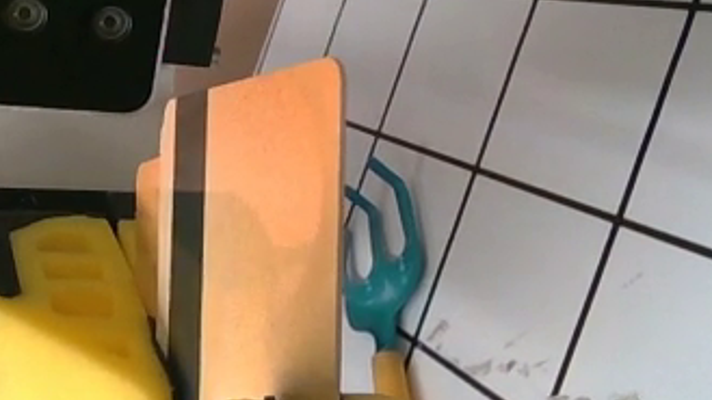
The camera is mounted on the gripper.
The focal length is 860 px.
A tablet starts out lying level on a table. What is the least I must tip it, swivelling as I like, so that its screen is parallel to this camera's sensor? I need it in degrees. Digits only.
56
